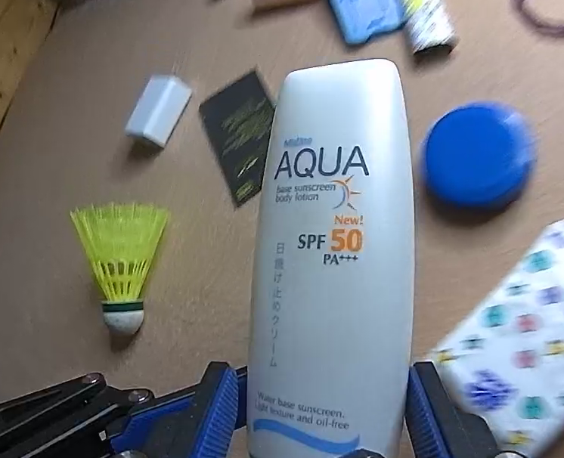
depth to the spot at pixel 29,255 ... 413 mm
measured depth of the spot at pixel 252,143 ... 280 mm
camera depth of the spot at pixel 240,181 ... 275 mm
nearer to lens (the spot at pixel 6,251 / the spot at pixel 494,155) ... The spot at pixel 494,155
the spot at pixel 168,177 camera range ... 317 mm
camera-to-spot at pixel 375,38 distance ... 256 mm
the spot at pixel 6,251 distance from the spot at pixel 29,255 ... 69 mm
